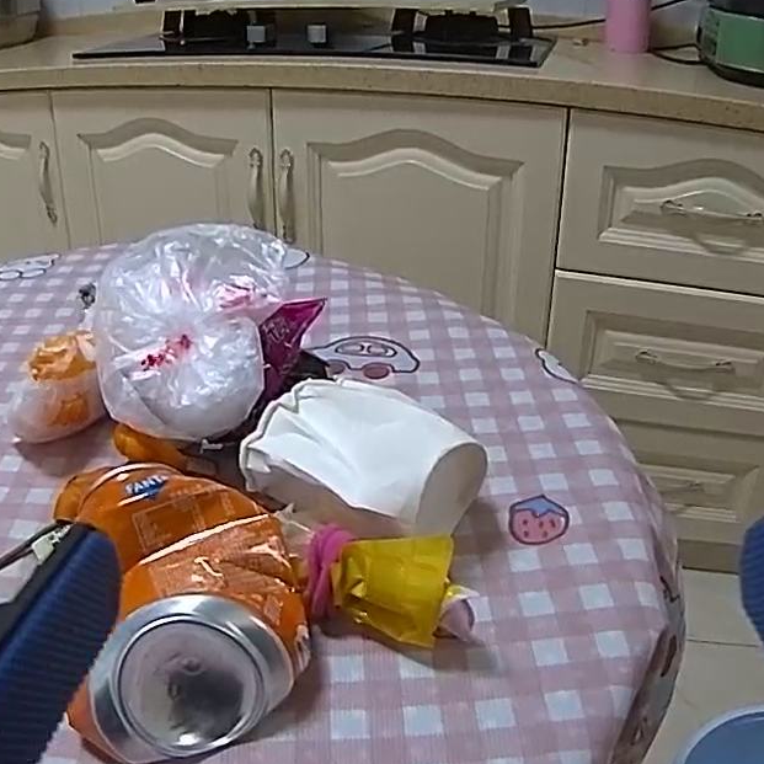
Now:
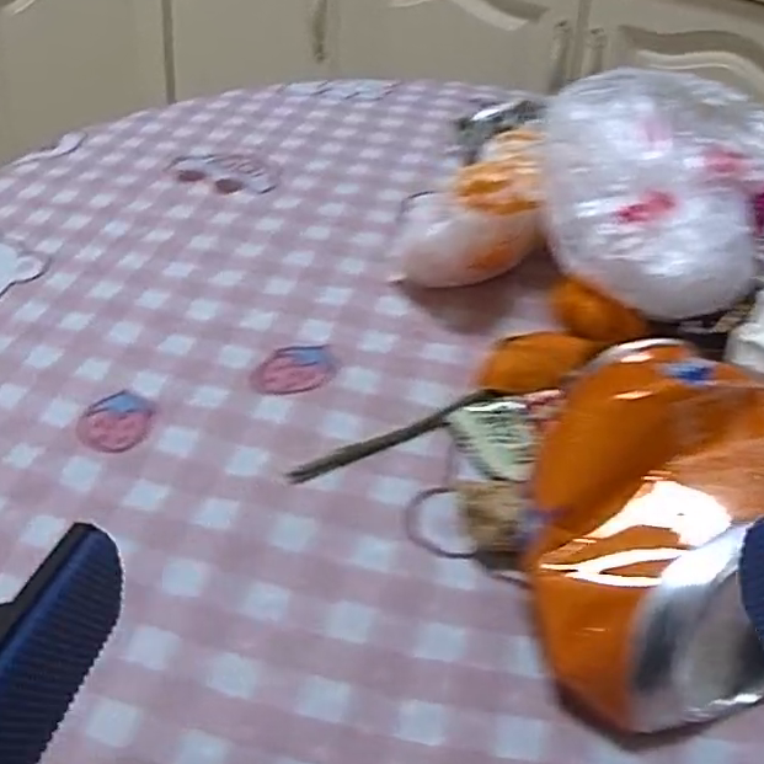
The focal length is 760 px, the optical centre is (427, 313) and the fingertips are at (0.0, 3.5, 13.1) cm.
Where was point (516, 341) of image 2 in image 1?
[77, 479]
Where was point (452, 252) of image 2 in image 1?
[32, 416]
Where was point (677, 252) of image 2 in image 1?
[192, 384]
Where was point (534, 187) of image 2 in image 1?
[91, 350]
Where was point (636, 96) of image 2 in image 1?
[169, 255]
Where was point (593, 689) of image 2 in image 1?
[89, 733]
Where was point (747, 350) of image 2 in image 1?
[251, 455]
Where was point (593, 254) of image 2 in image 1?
[127, 399]
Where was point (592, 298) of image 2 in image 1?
[132, 434]
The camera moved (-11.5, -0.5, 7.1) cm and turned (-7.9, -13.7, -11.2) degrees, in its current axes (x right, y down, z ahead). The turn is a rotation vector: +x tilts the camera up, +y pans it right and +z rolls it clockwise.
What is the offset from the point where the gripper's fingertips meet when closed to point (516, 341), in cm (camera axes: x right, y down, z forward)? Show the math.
Same point in image 1: (77, 479)
Lens distortion: too large to triangulate
Depth ~ 26.3 cm
Right of the camera = (x - centre x) * depth / focal length = (516 - 427) * 26.3 / 760 = 3.1 cm
Down from the camera = (y - centre y) * depth / focal length = (341 - 313) * 26.3 / 760 = 1.0 cm
From the fingertips = (right, down, depth) - fingertips = (3.1, 1.0, 26.3) - (0.0, 3.5, 13.1) = (3.1, -2.5, 13.2) cm
Is that point where the fingertips would close? no
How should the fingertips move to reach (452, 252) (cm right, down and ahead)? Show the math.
Same point in image 1: (32, 416)
Lens distortion: too large to triangulate
Depth ~ 28.8 cm
Right of the camera = (x - centre x) * depth / focal length = (452 - 427) * 28.8 / 760 = 0.9 cm
Down from the camera = (y - centre y) * depth / focal length = (252 - 313) * 28.8 / 760 = -2.3 cm
From the fingertips = (right, down, depth) - fingertips = (0.9, -2.3, 28.8) - (0.0, 3.5, 13.1) = (0.9, -5.8, 15.7) cm
Is that point where the fingertips would close? no
